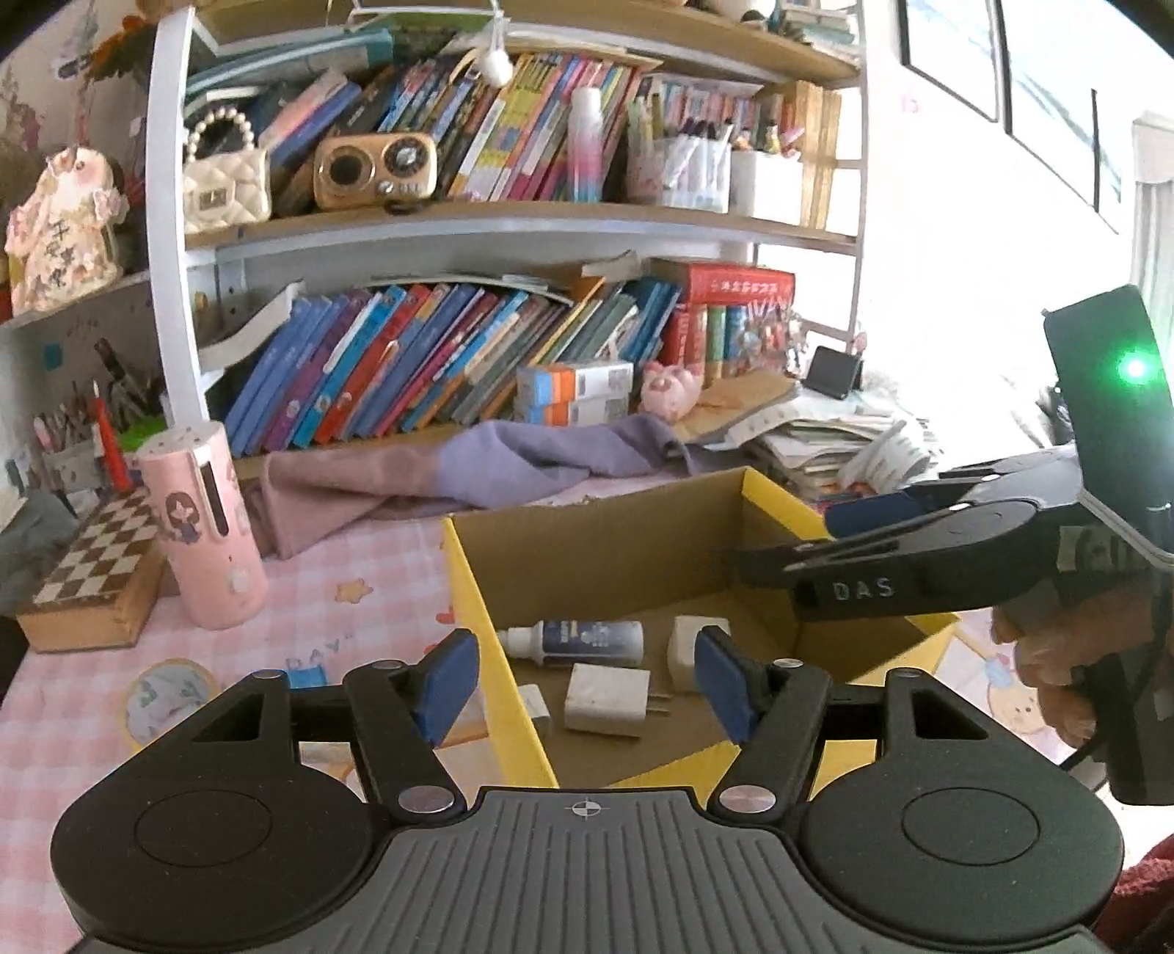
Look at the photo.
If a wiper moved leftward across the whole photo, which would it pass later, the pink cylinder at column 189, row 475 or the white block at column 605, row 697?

the pink cylinder

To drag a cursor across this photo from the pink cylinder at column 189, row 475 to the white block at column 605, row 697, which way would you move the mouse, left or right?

right

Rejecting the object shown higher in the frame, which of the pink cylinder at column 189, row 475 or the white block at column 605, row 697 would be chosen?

the white block

